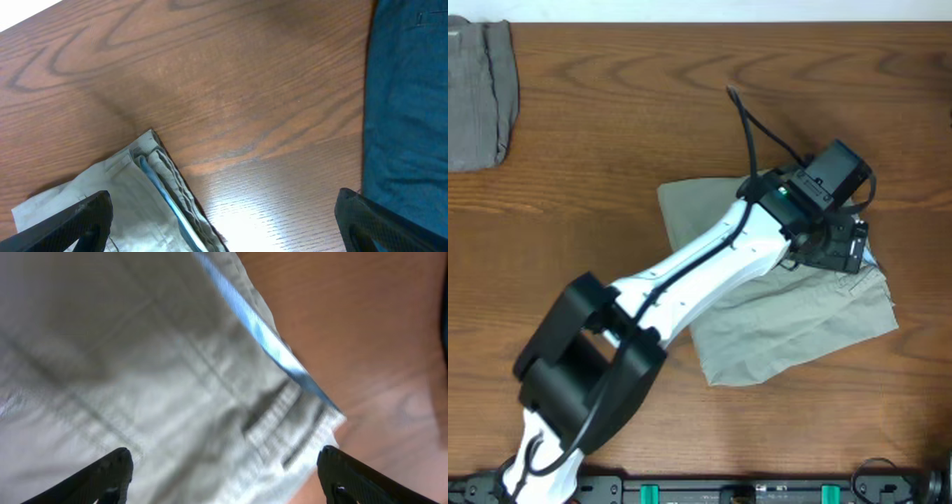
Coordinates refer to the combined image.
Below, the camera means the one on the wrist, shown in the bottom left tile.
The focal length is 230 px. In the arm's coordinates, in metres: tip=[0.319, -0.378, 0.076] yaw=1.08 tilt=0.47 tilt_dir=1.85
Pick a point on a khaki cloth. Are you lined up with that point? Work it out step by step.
Khaki cloth: at (140, 357)
Where the gripper would land: (186, 408)
Gap right in the image ≈ -0.032 m
Gap up in the image ≈ 0.039 m
Image right, in the arm's axes = (cos(yaw), sin(yaw)) = (cos(1.08), sin(1.08)) = (0.471, 0.882)
Image up, in the arm's axes = (-sin(yaw), cos(yaw)) = (-0.882, 0.471)
Move = gap right × image right + gap up × image up = -0.032 × (0.471, 0.882) + 0.039 × (-0.882, 0.471) = (-0.049, -0.010) m
Goal = tip + move = (0.319, -0.378) + (-0.049, -0.010) = (0.270, -0.388) m
Length of the move = √((-0.049)² + (-0.010)²) = 0.050 m
Lined up (within 0.02 m)? 0.050 ≥ 0.02, so no
